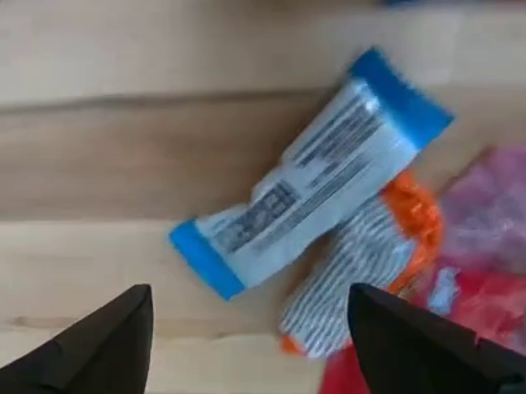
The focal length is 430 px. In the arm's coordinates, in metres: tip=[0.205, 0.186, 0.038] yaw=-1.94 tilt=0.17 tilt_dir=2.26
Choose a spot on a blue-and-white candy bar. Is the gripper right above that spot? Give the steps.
Blue-and-white candy bar: at (311, 171)
Going straight down, the gripper lands at: (258, 237)
Gap right in the image ≈ 0.015 m
Gap up in the image ≈ 0.023 m
Image right, in the arm's axes = (cos(yaw), sin(yaw)) = (cos(-1.94), sin(-1.94)) = (-0.361, -0.933)
Image up, in the arm's axes = (-sin(yaw), cos(yaw)) = (0.933, -0.361)
Move = gap right * image right + gap up * image up = 0.015 * (-0.361, -0.933) + 0.023 * (0.933, -0.361) = (0.016, -0.022) m
Goal = tip + move = (0.205, 0.186) + (0.016, -0.022) = (0.221, 0.164) m
Distance to move = sqrt(0.016^2 + (-0.022)^2) = 0.027 m
Lined up (within 0.02 m)? 0.027 >= 0.02, so no
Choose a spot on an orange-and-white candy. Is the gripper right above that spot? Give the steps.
Orange-and-white candy: at (361, 261)
Going straight down, the gripper lands at: (258, 237)
Gap right in the image ≈ 0.033 m
Gap up in the image ≈ -0.005 m
Image right, in the arm's axes = (cos(yaw), sin(yaw)) = (cos(-1.94), sin(-1.94)) = (-0.361, -0.933)
Image up, in the arm's axes = (-sin(yaw), cos(yaw)) = (0.933, -0.361)
Move = gap right * image right + gap up * image up = 0.033 * (-0.361, -0.933) + (-0.005) * (0.933, -0.361) = (-0.017, -0.029) m
Goal = tip + move = (0.205, 0.186) + (-0.017, -0.029) = (0.188, 0.157) m
Distance to move = sqrt((-0.017)^2 + (-0.029)^2) = 0.034 m
Lined up (within 0.02 m)? 0.034 >= 0.02, so no
